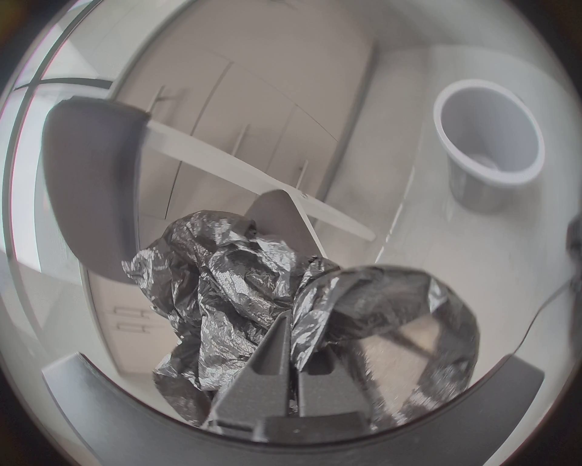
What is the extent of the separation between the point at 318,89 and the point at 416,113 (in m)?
0.39

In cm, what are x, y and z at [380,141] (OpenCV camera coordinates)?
(36.0, -36.5, 52.0)

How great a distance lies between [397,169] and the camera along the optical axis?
46.2 cm

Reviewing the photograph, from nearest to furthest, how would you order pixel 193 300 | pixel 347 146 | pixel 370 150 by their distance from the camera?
pixel 193 300
pixel 370 150
pixel 347 146

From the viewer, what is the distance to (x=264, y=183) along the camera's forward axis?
8.33 inches

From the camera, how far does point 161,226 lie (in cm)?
32.6

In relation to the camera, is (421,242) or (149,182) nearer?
(149,182)

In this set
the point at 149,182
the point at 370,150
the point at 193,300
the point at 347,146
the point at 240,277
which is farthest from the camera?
the point at 347,146

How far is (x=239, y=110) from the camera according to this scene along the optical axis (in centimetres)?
33.1

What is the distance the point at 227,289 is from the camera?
113mm

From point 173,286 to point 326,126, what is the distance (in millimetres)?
620

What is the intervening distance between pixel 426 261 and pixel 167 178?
708 mm

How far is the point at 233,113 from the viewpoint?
32.7cm

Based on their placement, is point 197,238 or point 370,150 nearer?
point 197,238

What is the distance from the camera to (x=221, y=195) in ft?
1.29

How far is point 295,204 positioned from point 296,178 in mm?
358

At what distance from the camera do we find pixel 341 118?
51.6 cm

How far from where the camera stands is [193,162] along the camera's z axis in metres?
0.17

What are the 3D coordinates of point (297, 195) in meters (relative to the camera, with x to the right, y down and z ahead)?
(0.011, -0.058, 0.243)

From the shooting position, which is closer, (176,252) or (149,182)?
(176,252)

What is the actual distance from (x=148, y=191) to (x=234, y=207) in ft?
0.75

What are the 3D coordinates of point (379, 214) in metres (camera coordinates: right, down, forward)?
(0.305, -0.063, 0.492)

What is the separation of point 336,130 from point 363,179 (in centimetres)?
21.7
